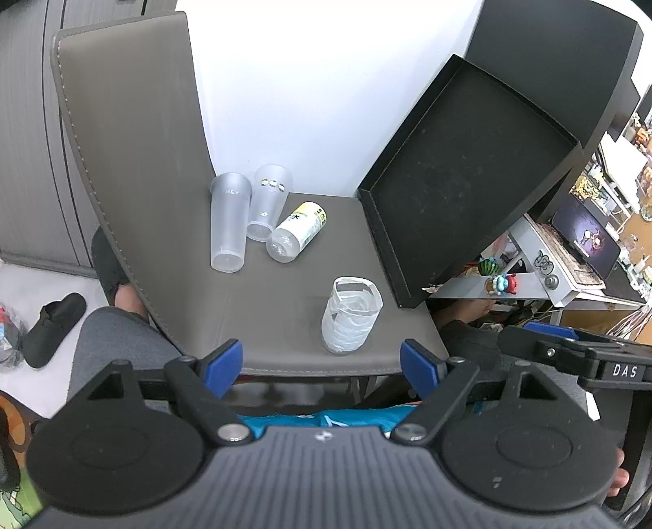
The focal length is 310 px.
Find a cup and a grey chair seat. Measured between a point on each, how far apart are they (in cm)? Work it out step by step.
Cup: pixel (229, 188), depth ≈ 51.6 cm
Grey chair seat: pixel (125, 76), depth ≈ 19.1 cm
Gap in the image plane ≈ 3.1 cm
Depth gap = 51.6 − 19.1 = 32.5 cm
Distance = √(gap in the image plane² + depth gap²) = √(3.1² + 32.5²) = 32.6 cm
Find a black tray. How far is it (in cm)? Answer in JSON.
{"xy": [474, 155], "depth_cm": 45.5}
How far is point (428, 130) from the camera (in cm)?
56.3
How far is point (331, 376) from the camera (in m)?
0.420
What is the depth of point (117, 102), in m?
0.188
